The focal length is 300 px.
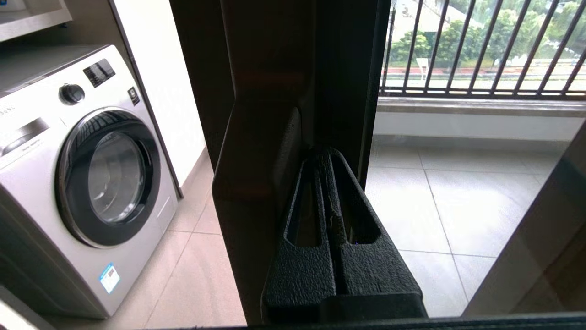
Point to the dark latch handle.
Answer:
(256, 183)

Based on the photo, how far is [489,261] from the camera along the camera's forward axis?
1.350 m

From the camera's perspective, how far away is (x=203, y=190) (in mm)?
1681
